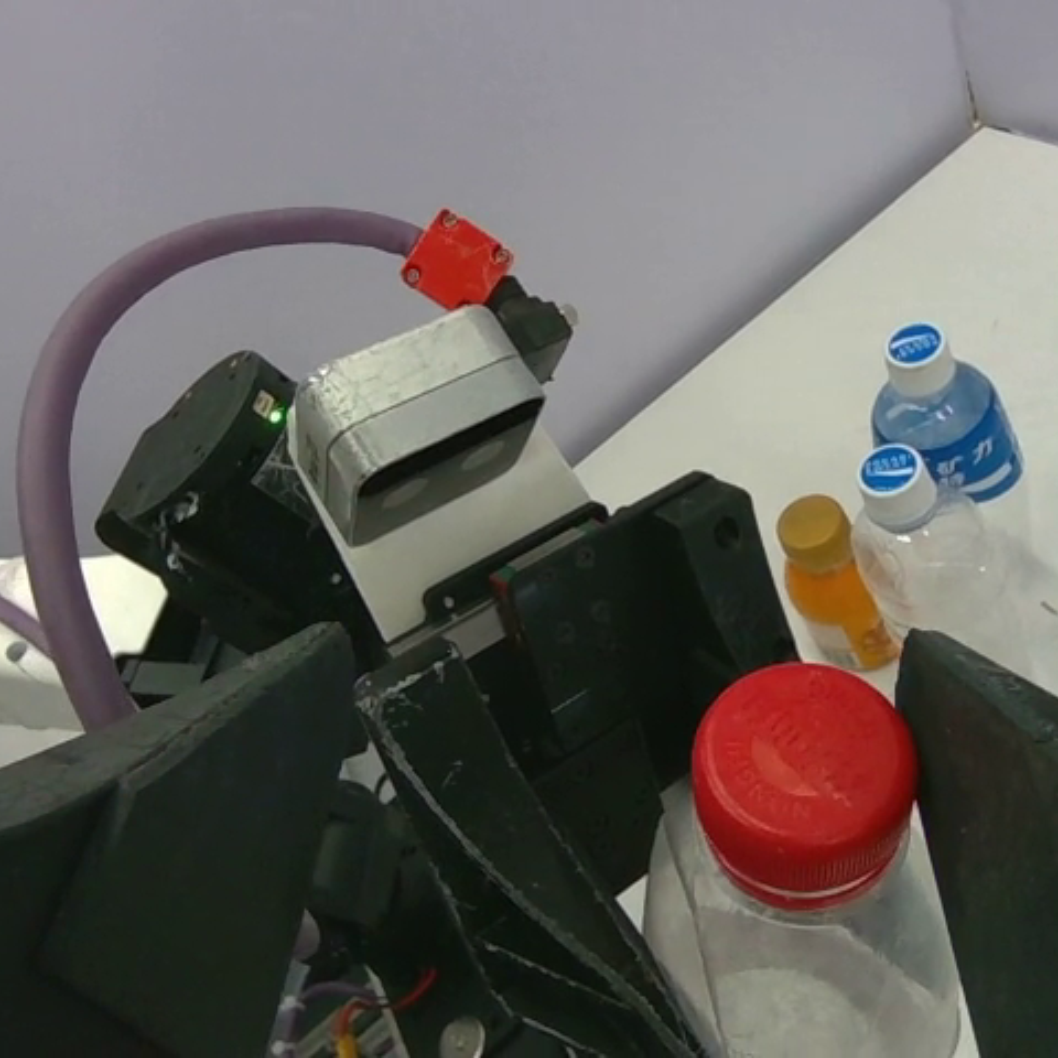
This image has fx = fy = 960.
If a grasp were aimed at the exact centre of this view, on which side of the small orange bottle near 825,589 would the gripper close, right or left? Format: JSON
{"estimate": "left"}
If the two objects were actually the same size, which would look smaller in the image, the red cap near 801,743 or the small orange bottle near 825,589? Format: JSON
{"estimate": "the small orange bottle"}
